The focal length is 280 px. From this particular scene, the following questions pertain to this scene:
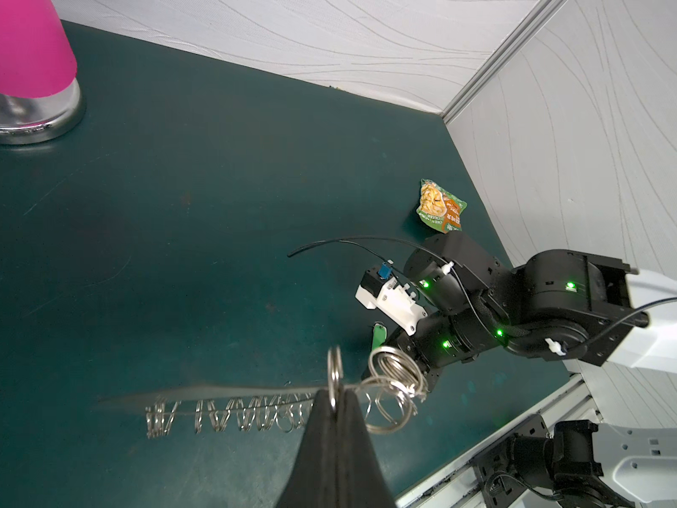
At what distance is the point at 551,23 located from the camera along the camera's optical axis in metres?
0.659

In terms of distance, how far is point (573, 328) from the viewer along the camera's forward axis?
0.216 meters

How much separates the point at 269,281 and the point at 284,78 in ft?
1.415

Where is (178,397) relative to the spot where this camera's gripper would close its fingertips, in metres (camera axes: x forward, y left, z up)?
(0.212, 0.171, -0.096)

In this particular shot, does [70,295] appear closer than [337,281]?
Yes

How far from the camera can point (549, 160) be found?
67.7 cm

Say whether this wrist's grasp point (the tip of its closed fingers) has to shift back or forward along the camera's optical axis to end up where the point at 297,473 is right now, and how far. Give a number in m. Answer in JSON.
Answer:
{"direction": "back", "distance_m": 0.031}

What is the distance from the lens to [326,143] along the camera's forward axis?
57.7cm

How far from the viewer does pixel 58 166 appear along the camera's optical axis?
344 mm

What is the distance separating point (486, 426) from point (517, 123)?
2.207ft

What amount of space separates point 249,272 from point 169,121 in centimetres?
25.9

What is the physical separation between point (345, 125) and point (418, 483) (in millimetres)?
614

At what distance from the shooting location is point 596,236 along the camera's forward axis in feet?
2.011

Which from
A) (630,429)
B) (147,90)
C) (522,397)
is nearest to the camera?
(630,429)

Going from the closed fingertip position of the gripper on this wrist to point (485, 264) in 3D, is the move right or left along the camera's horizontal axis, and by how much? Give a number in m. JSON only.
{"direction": "right", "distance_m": 0.135}

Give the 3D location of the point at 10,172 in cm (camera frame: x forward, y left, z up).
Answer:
(32.1, 37.7, 8.8)

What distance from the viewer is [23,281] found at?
291 mm

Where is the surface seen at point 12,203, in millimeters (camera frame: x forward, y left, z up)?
(311, 362, 53)

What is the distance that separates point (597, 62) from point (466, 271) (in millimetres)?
678

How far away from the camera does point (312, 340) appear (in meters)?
0.406

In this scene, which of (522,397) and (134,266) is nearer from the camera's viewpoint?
(134,266)

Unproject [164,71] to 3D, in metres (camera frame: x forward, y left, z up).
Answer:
(0.466, 0.292, 0.286)

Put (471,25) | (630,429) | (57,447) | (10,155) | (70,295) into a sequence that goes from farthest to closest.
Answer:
(471,25)
(630,429)
(10,155)
(70,295)
(57,447)

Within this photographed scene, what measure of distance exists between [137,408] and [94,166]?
0.934 feet

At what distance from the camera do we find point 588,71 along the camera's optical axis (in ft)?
1.990

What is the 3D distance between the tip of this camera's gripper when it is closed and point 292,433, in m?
0.302
